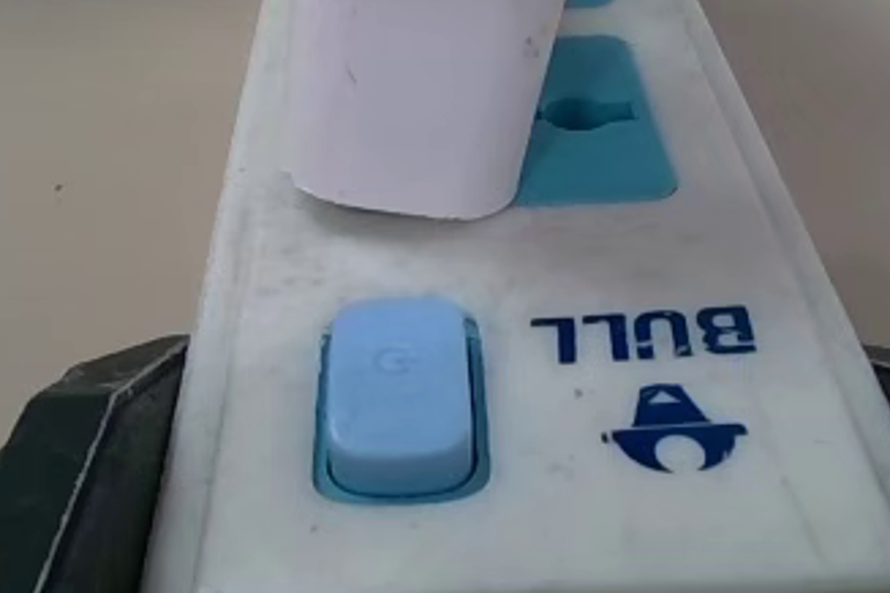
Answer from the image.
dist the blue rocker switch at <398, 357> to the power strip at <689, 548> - 24mm
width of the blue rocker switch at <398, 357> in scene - 11mm
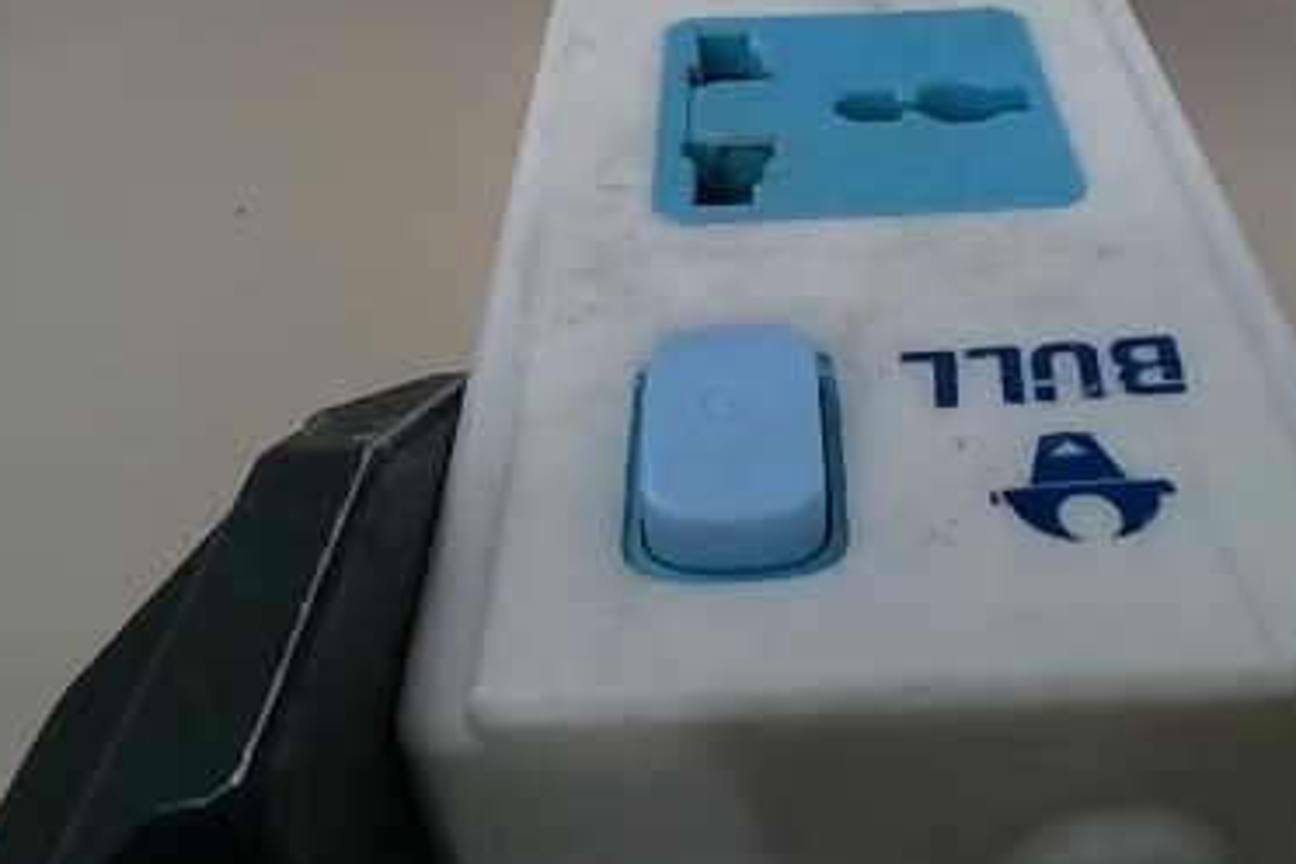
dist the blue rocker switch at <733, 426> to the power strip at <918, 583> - 13mm
